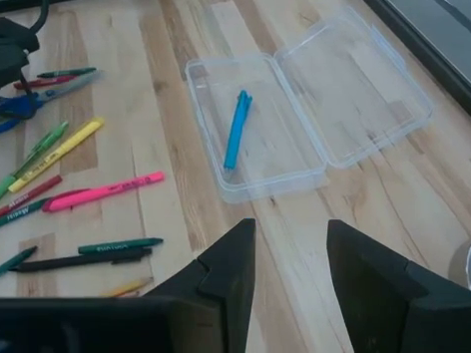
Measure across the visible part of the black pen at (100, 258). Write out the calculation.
True span ≈ 14.3 cm
Edges: (11, 270), (151, 252)
Span in pixels = sqrt((151 - 11)^2 + (270 - 252)^2) = 141 px
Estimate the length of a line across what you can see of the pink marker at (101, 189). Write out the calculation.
True span ≈ 13.8 cm
Edges: (43, 206), (163, 172)
Span in pixels = sqrt((163 - 43)^2 + (206 - 172)^2) = 125 px
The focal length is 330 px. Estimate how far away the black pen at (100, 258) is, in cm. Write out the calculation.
Depth = focal length * true span / span in pixels = 330 * 14.3 / 141 = 33.5 cm
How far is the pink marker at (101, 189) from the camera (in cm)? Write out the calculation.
Depth = focal length * true span / span in pixels = 330 * 13.8 / 125 = 36.4 cm
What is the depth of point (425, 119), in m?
0.443
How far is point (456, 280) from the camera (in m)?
0.316
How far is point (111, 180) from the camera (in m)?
0.392
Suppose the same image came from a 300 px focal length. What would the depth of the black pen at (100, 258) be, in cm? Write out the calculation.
Depth = focal length * true span / span in pixels = 300 * 14.3 / 141 = 30.4 cm
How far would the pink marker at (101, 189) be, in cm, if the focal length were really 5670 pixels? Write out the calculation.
Depth = focal length * true span / span in pixels = 5670 * 13.8 / 125 = 626.0 cm
